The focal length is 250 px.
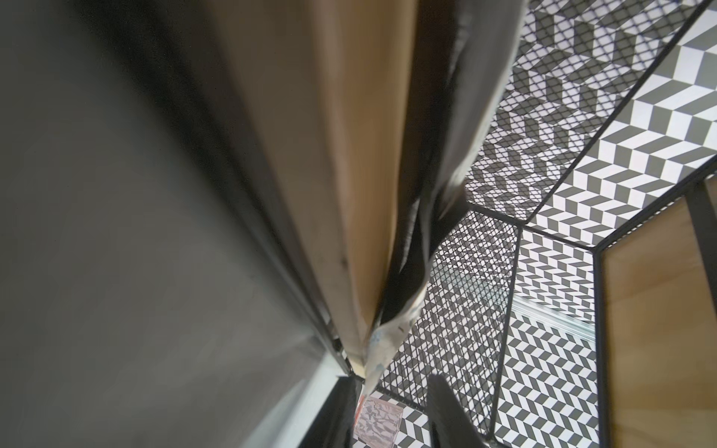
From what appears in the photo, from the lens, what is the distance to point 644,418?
14.3cm

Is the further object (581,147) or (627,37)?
(581,147)

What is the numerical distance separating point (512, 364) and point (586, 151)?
22.55 inches

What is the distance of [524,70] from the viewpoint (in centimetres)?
26.2

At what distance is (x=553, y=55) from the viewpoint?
0.244 m

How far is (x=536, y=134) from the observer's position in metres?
0.309

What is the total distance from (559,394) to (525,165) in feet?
1.888

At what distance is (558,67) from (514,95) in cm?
4.3

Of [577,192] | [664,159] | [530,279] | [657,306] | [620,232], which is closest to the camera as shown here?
[657,306]

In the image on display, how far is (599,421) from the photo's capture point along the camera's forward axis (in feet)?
0.551

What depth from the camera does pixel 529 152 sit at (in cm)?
33.1

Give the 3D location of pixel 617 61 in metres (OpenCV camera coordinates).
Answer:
(0.229, -0.147, 0.231)

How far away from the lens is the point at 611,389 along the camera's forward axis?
16.9 cm

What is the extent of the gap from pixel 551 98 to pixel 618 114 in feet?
0.219

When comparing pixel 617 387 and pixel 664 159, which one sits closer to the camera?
pixel 617 387

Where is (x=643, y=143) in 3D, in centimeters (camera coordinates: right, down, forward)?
(29.3, -8.9, 26.7)

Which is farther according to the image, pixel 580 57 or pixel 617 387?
pixel 580 57

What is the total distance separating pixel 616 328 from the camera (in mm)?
183

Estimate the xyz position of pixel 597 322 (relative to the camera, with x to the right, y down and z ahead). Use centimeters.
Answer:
(18.3, 6.8, 20.1)

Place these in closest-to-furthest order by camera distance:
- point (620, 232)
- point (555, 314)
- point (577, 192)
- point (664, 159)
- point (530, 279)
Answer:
point (620, 232)
point (664, 159)
point (577, 192)
point (530, 279)
point (555, 314)

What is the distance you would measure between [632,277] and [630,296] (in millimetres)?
13

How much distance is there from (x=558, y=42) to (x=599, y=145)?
12.9 cm

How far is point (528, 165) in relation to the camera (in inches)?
13.56
